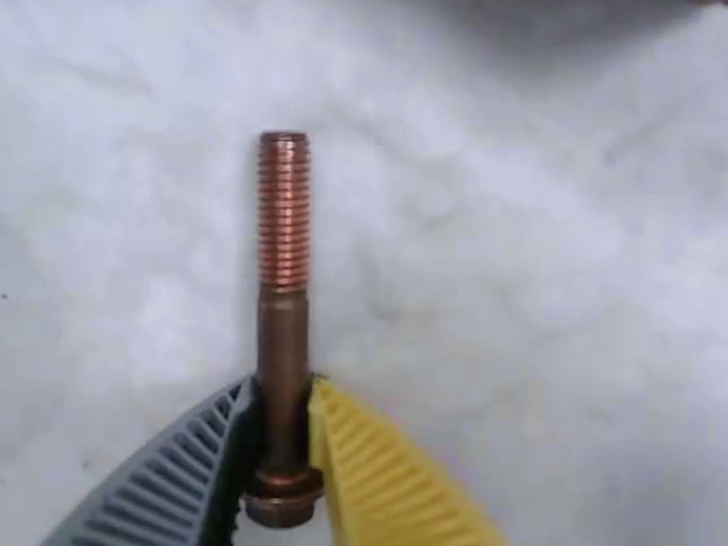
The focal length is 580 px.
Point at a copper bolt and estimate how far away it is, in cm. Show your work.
Pixel: (284, 493)
Opposite edges: (282, 527), (297, 132)
Apparent size = √((297 - 282)² + (527 - 132)²) = 395 px
Physical size ≈ 8.4 cm
Depth = focal length × physical size / apparent size = 580 × 8.4 / 395 = 12.3 cm
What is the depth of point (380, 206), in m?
0.13
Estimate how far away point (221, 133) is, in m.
0.12
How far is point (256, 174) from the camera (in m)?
0.13
